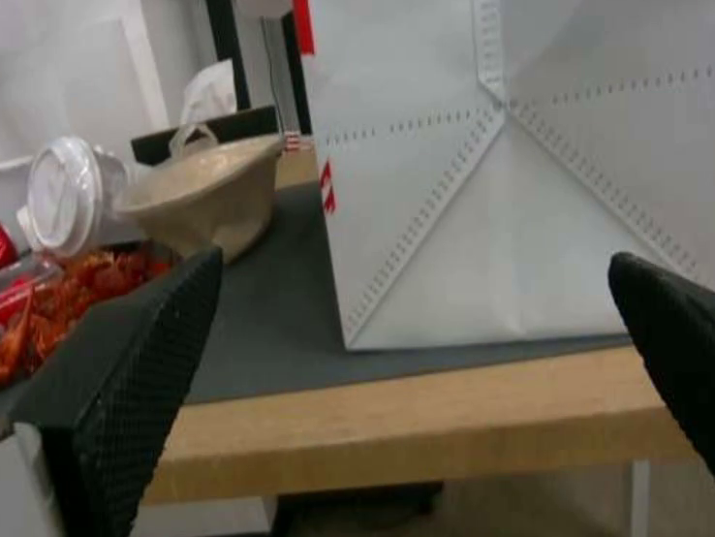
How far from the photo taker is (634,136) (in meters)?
0.194

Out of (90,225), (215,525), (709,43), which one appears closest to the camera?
(709,43)

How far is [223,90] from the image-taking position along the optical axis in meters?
0.777

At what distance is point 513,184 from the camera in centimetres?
21.6

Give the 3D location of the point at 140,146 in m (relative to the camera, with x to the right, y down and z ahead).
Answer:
(-0.348, -0.147, 0.760)

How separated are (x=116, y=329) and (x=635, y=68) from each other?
0.200 metres

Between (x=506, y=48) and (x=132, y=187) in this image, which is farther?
(x=132, y=187)

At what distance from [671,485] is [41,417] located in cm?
130.3

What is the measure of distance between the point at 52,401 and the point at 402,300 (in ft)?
0.611

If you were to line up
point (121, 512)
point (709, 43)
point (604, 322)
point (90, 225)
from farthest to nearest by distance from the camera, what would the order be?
point (90, 225), point (604, 322), point (709, 43), point (121, 512)

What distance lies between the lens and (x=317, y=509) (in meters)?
1.234

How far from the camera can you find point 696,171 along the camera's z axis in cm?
18.9

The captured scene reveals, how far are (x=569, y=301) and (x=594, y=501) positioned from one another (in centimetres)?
104.1

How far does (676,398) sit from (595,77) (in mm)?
132

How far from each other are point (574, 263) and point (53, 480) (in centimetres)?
20.9

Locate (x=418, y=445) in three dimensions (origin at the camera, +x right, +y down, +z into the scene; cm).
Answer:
(2.6, 5.7, 20.3)

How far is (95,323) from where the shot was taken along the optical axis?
89mm

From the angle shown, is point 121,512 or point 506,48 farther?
point 506,48

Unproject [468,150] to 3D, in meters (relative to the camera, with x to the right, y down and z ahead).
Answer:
(0.052, -0.041, 0.217)

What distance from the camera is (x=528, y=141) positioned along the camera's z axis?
8.25 inches

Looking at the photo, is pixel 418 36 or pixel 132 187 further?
pixel 132 187

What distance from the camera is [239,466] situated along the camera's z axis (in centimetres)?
22.5

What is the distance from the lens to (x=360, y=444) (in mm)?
209
